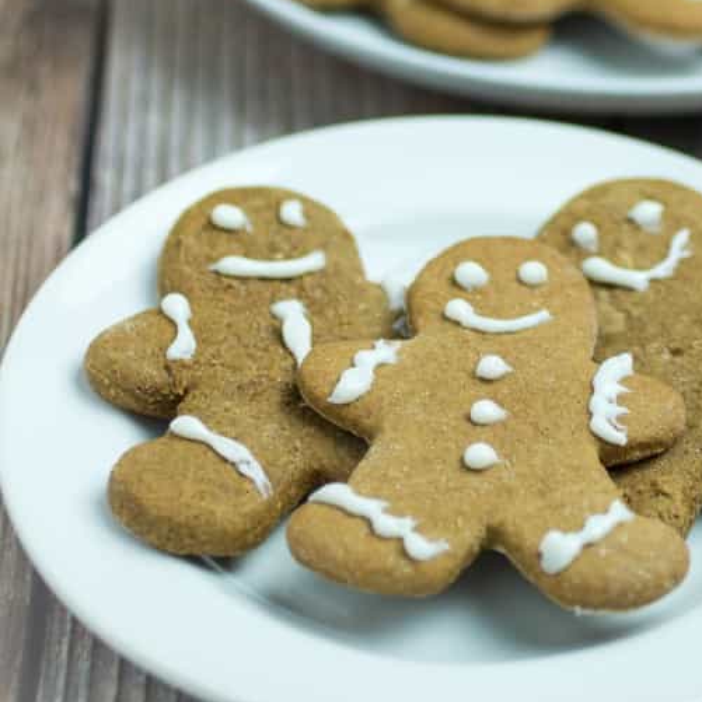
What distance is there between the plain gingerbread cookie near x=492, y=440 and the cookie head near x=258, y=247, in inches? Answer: About 2.9 in.
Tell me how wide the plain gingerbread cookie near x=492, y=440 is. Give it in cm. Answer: 7.8 cm, roughly.
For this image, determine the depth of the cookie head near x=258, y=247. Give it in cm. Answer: Depth: 57.7 cm.
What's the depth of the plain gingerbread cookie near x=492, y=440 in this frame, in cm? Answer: 53.0 cm, roughly.
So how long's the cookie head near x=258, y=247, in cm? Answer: Around 3.8 cm long.
